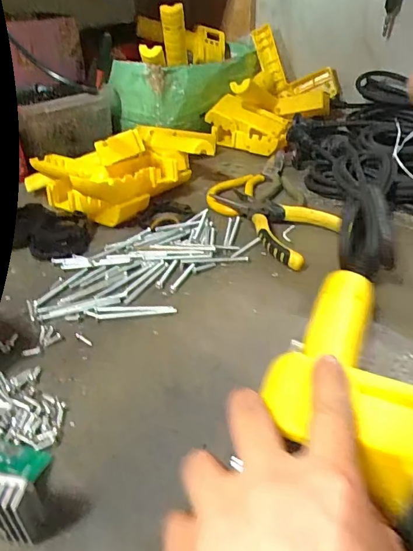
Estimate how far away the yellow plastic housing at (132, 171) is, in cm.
51.4
